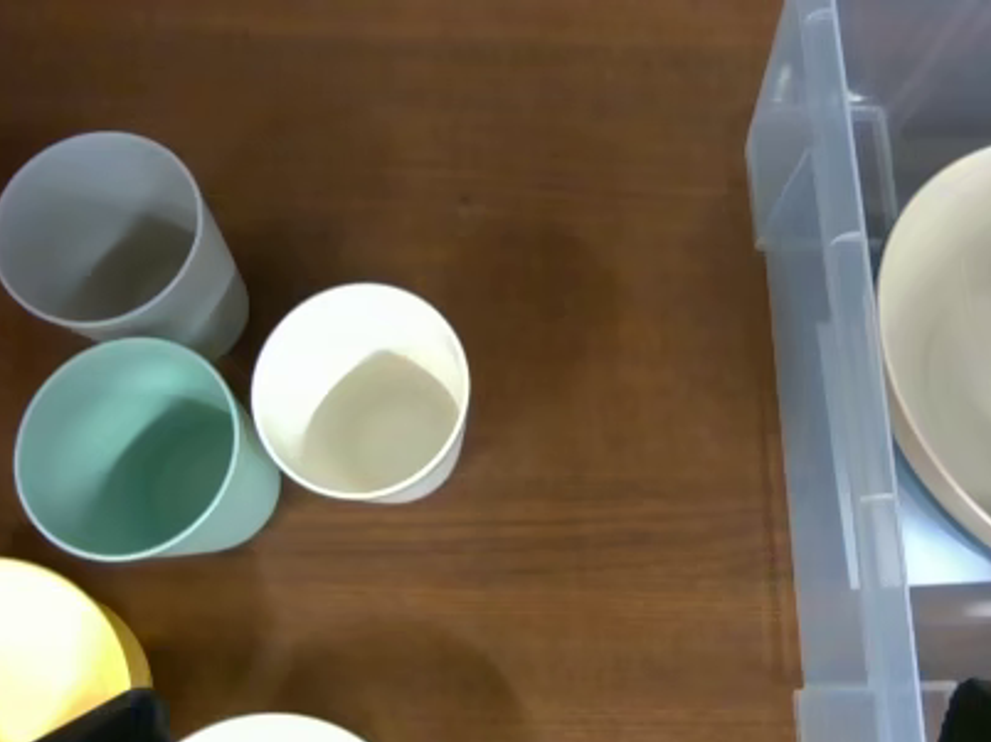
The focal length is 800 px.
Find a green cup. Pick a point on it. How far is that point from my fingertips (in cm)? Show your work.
Where the fingertips would meet: pixel (560, 730), depth ≈ 9.5 cm
Green cup: pixel (146, 469), depth ≈ 34.0 cm
Forward = object depth − fingertip depth = 34.0 − 9.5 = 24.5 cm
Right of the fingertips ≈ -17.9 cm
Down from the fingertips ≈ -2.4 cm
Distance = √(forward² + right² + down²) = √(24.5² + (-17.9)² + (-2.4)²) = 30.4 cm
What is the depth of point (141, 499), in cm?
33.7
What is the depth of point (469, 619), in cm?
34.7
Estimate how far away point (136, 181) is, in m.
0.32
